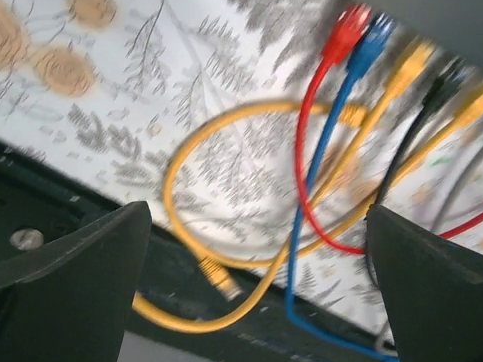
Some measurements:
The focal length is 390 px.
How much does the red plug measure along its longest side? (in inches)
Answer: 1.3
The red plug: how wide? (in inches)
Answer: 0.5
